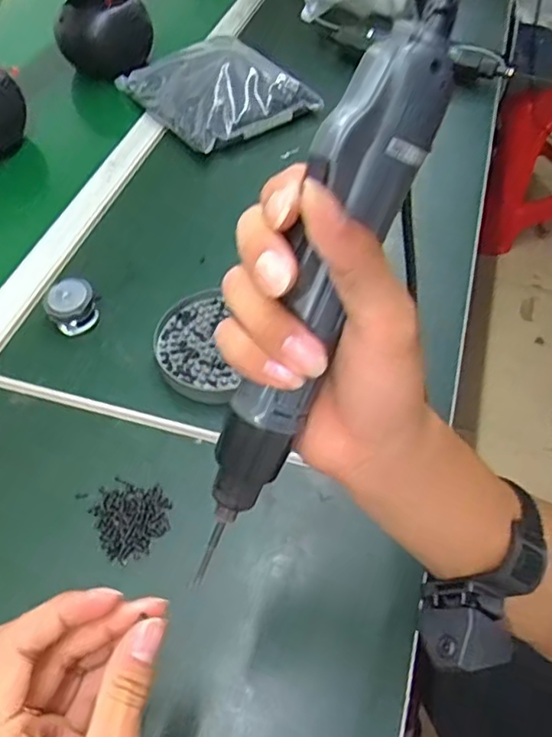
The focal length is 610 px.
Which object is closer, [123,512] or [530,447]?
[123,512]

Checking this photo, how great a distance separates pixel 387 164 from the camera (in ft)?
0.729

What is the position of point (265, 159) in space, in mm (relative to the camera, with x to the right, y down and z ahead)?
(-13, -251, 727)

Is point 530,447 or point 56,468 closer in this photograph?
point 56,468

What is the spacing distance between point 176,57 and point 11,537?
0.649 metres

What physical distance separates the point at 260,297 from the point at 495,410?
1269 mm

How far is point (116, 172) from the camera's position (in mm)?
720

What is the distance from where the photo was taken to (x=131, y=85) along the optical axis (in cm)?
80.5

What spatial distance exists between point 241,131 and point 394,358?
0.597 meters

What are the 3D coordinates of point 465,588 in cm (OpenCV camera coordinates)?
(10.5, 12.1, 34.1)

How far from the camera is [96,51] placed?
0.852 m

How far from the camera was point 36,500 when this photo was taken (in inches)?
18.22

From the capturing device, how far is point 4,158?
76.5 centimetres

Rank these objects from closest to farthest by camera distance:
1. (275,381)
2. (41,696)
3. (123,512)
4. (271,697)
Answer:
(275,381) < (41,696) < (271,697) < (123,512)

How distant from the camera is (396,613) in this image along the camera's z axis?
16.59 inches

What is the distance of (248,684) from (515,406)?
115.8 cm

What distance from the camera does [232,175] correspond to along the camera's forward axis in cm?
71.7

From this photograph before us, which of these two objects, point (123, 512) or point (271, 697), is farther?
point (123, 512)

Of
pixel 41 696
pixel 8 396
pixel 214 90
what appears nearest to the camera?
pixel 41 696

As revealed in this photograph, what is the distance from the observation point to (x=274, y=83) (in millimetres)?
754

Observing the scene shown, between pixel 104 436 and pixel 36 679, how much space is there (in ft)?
0.801

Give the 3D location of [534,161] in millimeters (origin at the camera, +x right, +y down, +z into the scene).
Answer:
(660, -527, 1542)

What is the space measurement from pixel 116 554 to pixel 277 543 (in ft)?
0.371
